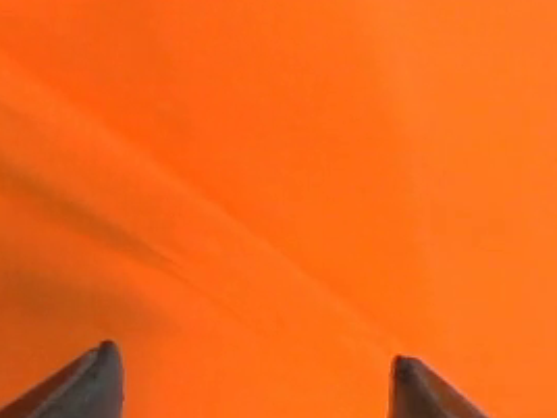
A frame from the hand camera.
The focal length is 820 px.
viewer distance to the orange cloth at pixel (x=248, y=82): 0.264 m
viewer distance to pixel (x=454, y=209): 0.335 m
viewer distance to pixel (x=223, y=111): 0.261 m
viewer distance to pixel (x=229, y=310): 0.278 m
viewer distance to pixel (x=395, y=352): 0.329 m
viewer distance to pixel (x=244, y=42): 0.260 m
